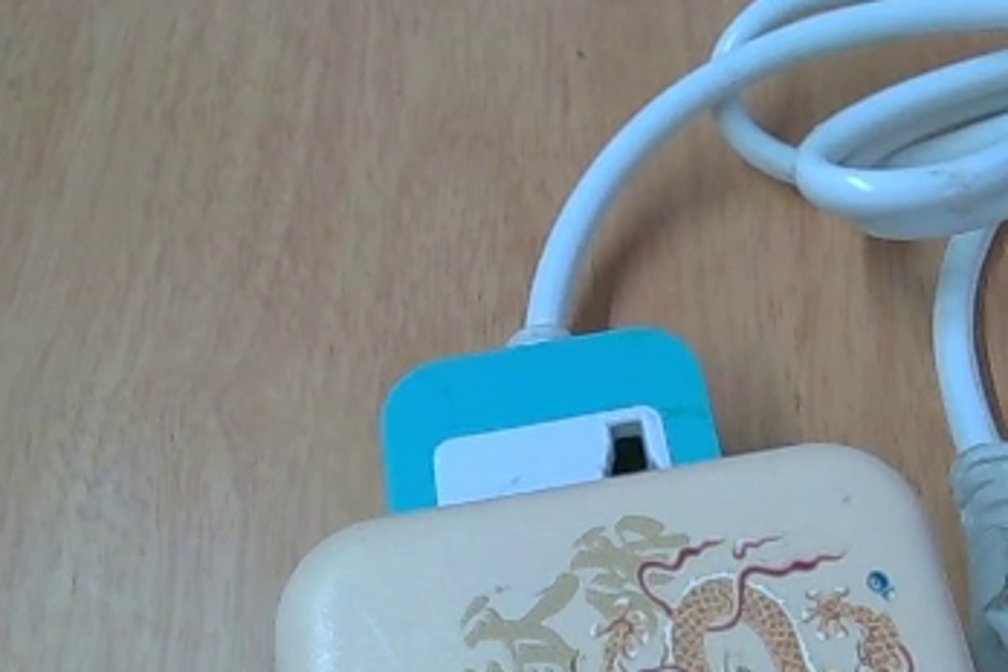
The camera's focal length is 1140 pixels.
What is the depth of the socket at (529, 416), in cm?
16.9
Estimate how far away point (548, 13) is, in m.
0.249
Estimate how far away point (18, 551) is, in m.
0.195
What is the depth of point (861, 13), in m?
0.207
